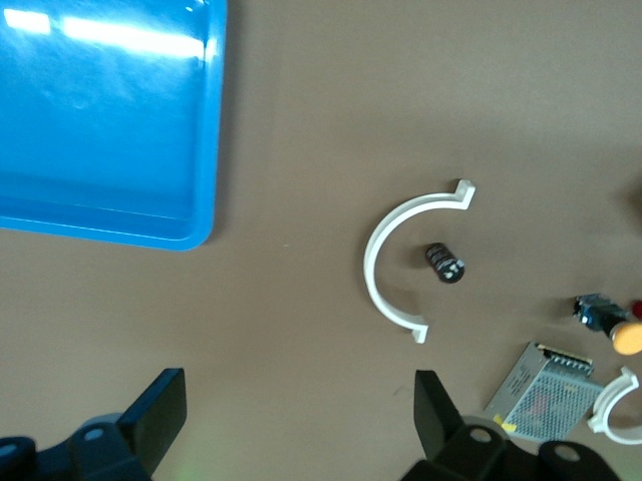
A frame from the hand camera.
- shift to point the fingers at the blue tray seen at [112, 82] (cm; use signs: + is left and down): (+19.1, -19.8)
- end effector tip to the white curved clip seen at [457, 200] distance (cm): 30.5
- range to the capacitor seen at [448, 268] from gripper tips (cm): 28.4
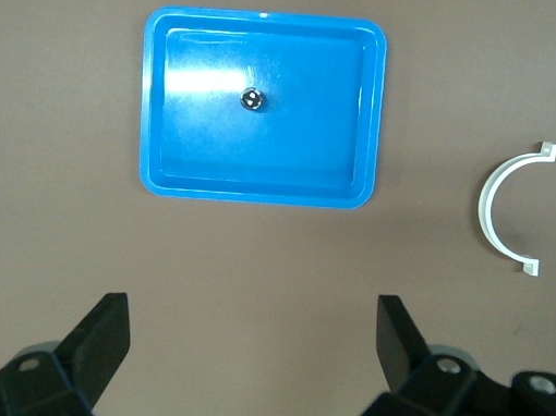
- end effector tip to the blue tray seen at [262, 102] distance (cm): 42.8
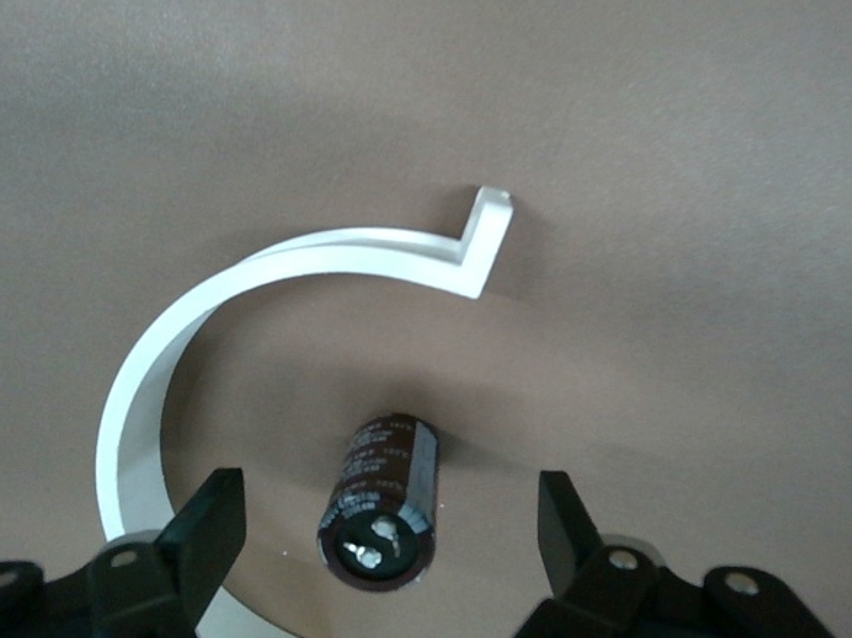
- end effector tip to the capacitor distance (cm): 2.6
